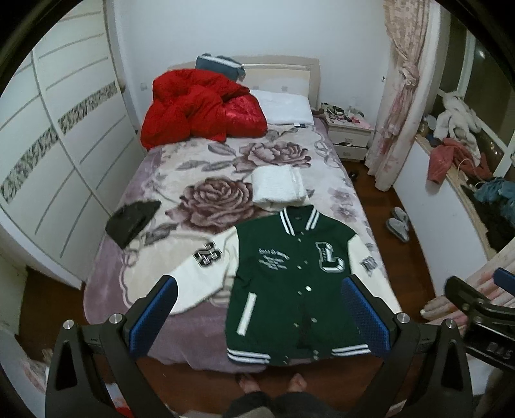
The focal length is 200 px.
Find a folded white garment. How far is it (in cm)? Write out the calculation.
Position in the image: (278, 188)
Edges: (252, 190), (303, 185)
Span in the image = √((303 - 252)² + (190 - 185)²) = 51 px
True span ≈ 23.3 cm
Distance = focal length × true span / span in the image = 200 × 23.3 / 51 = 91.4 cm
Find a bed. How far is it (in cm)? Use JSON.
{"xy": [167, 180], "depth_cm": 106.9}
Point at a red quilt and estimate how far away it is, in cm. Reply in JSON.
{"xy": [200, 109], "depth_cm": 116.7}
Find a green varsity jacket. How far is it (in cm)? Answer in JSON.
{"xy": [290, 283], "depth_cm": 66.8}
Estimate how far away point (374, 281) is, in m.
0.643
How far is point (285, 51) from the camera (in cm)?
123.5
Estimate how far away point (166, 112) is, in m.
1.185
